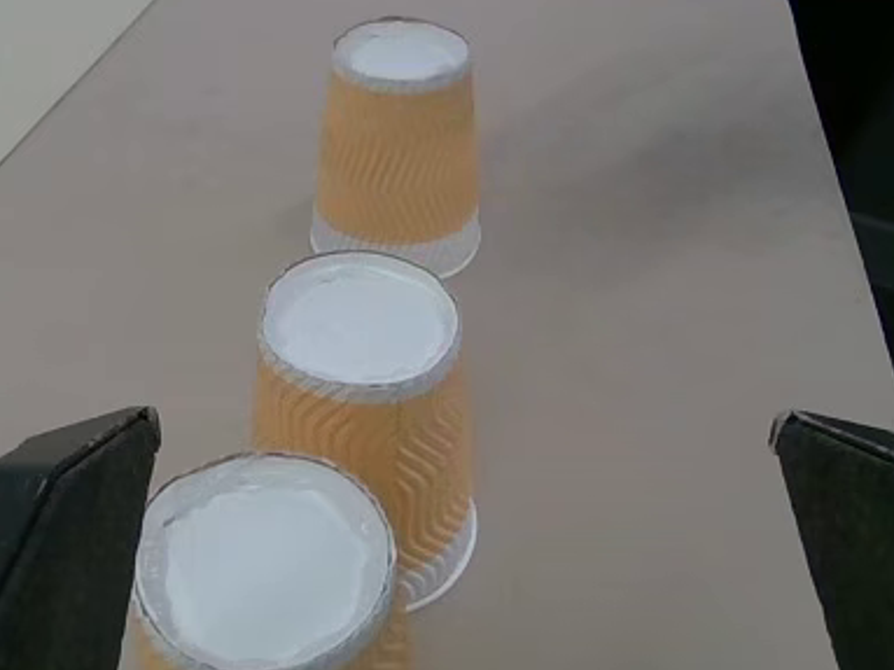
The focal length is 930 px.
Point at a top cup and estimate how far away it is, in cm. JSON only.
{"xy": [400, 171], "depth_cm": 33.8}
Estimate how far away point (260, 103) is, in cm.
47.3
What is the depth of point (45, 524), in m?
0.072
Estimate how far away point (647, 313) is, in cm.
35.9
